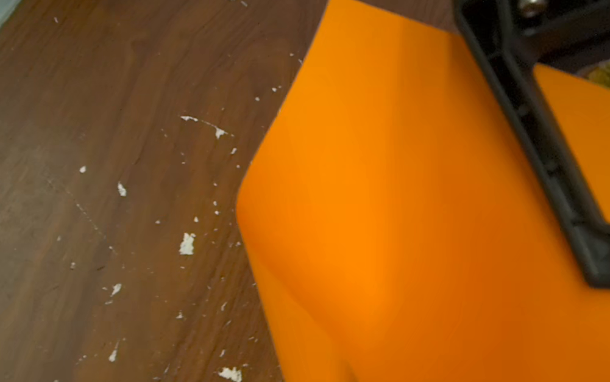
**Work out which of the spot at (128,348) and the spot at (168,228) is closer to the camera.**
The spot at (128,348), it seems.

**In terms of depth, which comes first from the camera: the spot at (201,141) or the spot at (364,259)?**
The spot at (364,259) sits closer.

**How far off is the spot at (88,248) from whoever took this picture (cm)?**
Somewhere near 26.4 cm.

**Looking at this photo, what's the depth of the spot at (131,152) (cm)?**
It's about 30.0 cm away.

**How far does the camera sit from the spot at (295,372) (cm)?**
Approximately 10.5 cm.

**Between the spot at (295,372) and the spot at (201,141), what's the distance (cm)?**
roughly 24.2 cm

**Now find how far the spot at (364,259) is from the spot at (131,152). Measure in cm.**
Around 23.0 cm.

